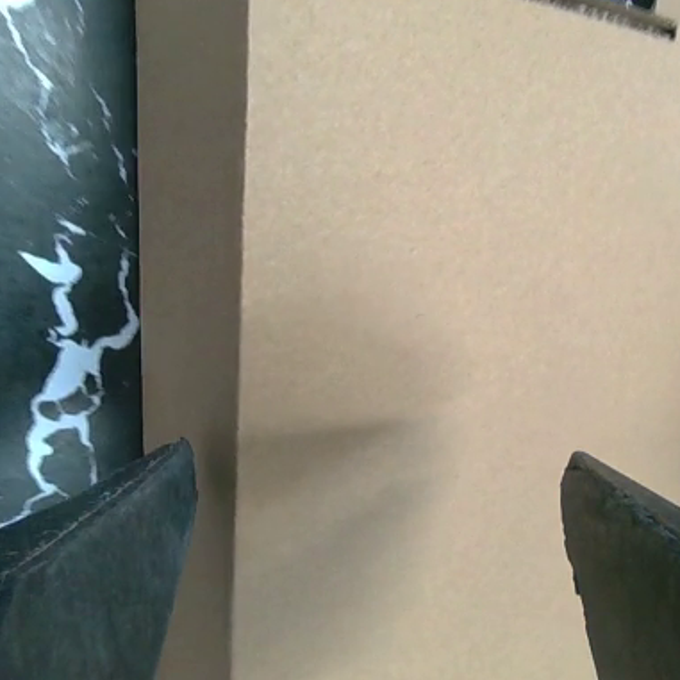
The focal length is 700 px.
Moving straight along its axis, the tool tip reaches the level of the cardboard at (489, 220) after 4.9 cm.
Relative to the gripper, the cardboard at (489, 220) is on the right.
